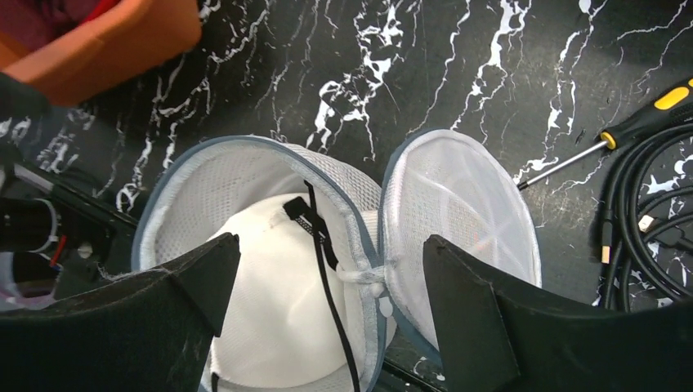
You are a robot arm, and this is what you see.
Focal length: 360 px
To crop the screwdriver seen at (608, 137) out of the photo while keeping the black strap seen at (321, 245), which edge should you trim from: bottom or top?
Answer: top
Which side edge of the image does the screwdriver seen at (608, 137) manage to be nearer to than the bra seen at (274, 314), right or left?
Answer: right
For the quickest grab of the screwdriver seen at (608, 137), should the gripper parked at the right or left edge of the picture be used?
Answer: right
